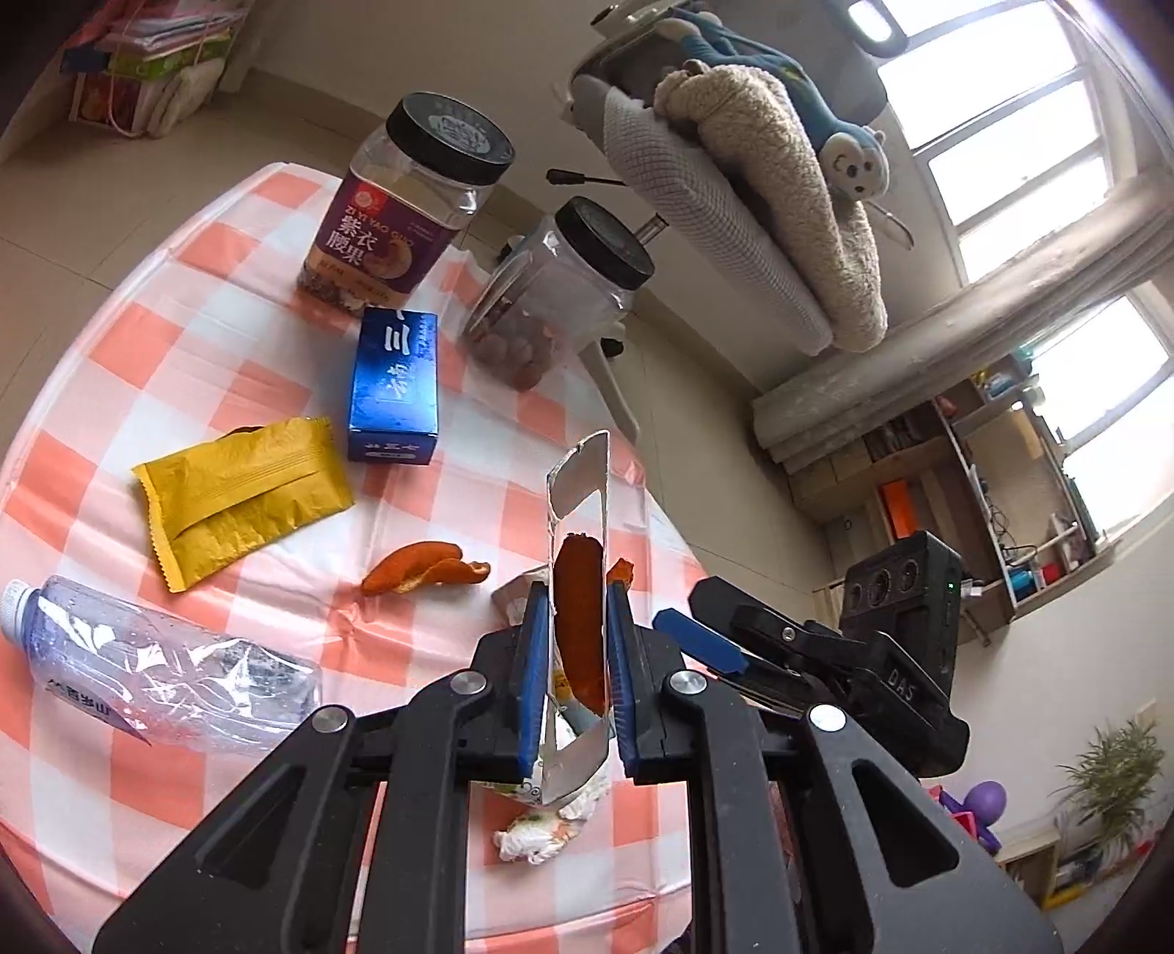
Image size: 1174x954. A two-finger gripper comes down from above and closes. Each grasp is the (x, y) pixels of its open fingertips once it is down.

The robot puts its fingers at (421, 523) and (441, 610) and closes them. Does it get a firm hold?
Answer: Yes

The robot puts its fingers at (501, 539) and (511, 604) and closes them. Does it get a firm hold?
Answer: No

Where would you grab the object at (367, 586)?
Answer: [[414, 530], [430, 603]]

